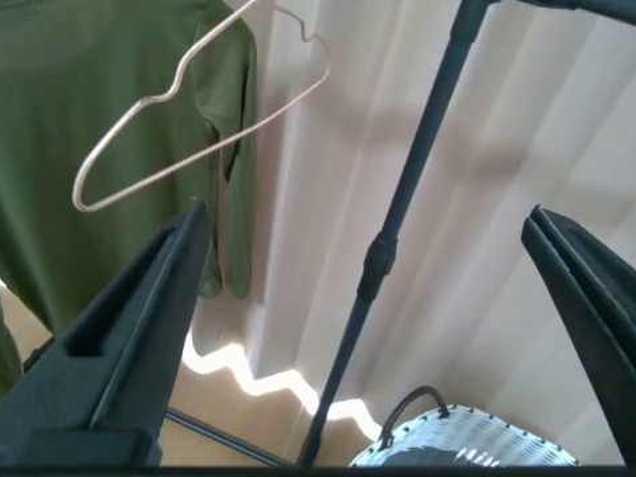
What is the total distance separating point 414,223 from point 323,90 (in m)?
0.28

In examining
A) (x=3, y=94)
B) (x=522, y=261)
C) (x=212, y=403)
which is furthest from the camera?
(x=212, y=403)

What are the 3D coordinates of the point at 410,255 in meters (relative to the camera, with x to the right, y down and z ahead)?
(0.172, 0.031, 0.798)

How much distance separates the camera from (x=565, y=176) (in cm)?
63.3

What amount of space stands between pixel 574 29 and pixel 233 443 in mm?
1021

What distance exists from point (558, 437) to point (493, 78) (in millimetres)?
881

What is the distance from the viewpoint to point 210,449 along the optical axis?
98.8 centimetres

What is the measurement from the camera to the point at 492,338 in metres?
0.88

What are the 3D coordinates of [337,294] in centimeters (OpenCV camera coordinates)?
(4.2, 11.9, 91.3)

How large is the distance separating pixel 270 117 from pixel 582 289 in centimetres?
61.0

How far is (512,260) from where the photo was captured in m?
0.75

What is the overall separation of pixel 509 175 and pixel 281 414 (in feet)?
2.57

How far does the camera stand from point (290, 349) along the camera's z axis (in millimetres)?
1071

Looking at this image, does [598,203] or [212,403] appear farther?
[212,403]

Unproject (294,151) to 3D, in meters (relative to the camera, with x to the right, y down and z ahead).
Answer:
(-0.037, -0.144, 0.719)

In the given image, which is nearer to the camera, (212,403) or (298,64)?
(298,64)

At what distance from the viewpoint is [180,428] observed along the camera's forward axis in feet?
3.31

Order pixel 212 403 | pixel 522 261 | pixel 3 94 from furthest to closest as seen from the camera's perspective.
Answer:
1. pixel 212 403
2. pixel 522 261
3. pixel 3 94

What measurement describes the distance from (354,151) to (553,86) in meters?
0.30

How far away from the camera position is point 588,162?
0.61m

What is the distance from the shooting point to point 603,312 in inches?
4.40

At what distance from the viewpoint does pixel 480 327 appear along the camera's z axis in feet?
2.85
